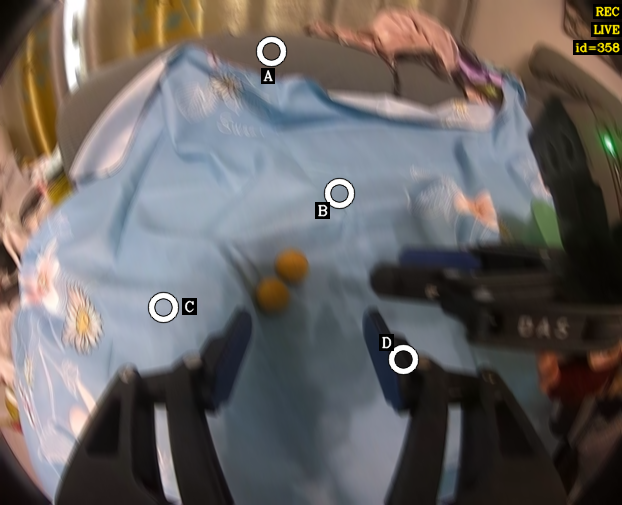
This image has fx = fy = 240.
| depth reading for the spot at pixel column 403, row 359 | 0.077 meters |
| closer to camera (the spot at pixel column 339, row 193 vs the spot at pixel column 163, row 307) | The spot at pixel column 163, row 307 |
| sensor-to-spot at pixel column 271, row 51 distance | 0.324 meters |
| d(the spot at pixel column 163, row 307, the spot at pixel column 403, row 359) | 0.166 meters |
